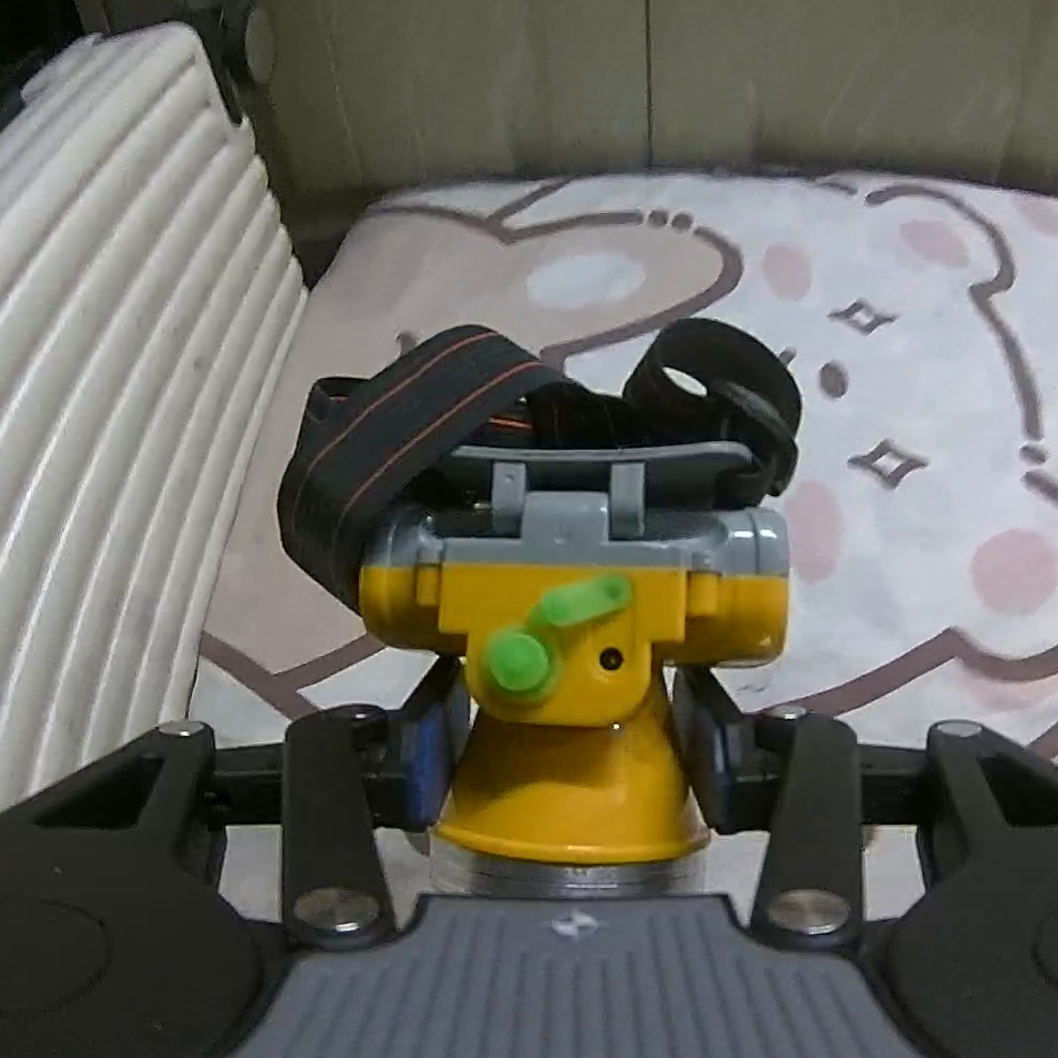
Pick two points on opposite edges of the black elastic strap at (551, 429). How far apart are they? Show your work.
Real span ≈ 9.6 cm
Edge pixels: (277, 501), (785, 369)
Apparent span = √((785 − 277)² + (501 − 369)²) = 525 px
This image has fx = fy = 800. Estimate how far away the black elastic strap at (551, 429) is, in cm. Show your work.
Distance = focal length × real span / apparent span = 800 × 9.6 / 525 = 14.6 cm
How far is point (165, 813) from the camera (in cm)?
7.2
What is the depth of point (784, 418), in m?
0.143
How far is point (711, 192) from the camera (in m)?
0.488
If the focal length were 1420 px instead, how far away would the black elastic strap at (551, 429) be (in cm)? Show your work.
Distance = focal length × real span / apparent span = 1420 × 9.6 / 525 = 26.0 cm
